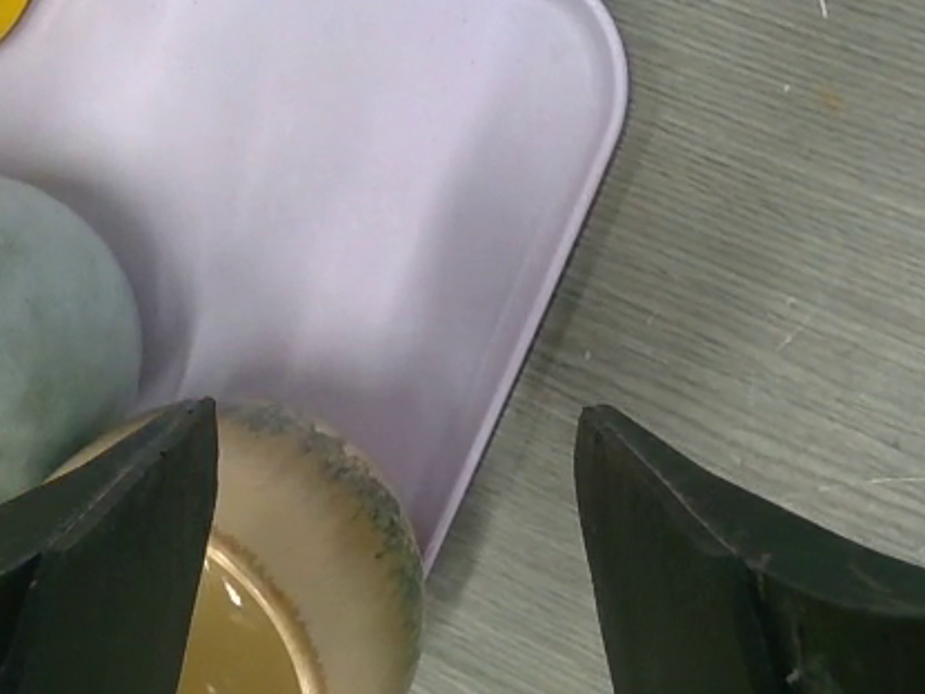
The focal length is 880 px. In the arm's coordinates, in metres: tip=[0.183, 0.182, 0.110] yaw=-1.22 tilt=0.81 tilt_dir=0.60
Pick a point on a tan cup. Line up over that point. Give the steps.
Tan cup: at (307, 623)
Going straight down, the gripper lands at: (487, 347)
Gap right in the image: about -0.022 m
Gap up in the image: about -0.044 m
Image right, in the arm's axes = (cos(yaw), sin(yaw)) = (cos(-1.22), sin(-1.22)) = (0.344, -0.939)
Image up, in the arm's axes = (-sin(yaw), cos(yaw)) = (0.939, 0.344)
Move = gap right * image right + gap up * image up = -0.022 * (0.344, -0.939) + (-0.044) * (0.939, 0.344) = (-0.049, 0.006) m
New position = tip + move = (0.183, 0.182) + (-0.049, 0.006) = (0.134, 0.188) m
Distance to move = sqrt((-0.049)^2 + 0.006^2) = 0.049 m
Lined up before moving (within 0.02 m)? 0.049 >= 0.02, so no
